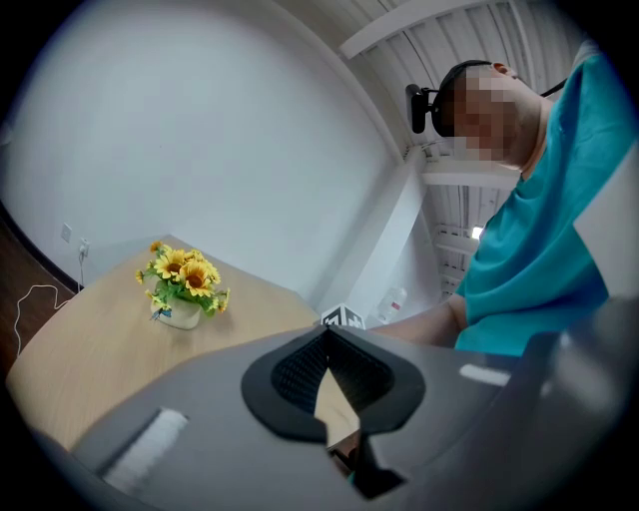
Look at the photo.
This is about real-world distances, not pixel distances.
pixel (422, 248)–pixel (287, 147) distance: 2.86 m
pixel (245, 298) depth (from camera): 0.62 m
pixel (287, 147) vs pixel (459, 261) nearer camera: pixel (287, 147)
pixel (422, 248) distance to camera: 2.60 m
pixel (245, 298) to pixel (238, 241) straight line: 0.45 m
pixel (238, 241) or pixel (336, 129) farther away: pixel (336, 129)
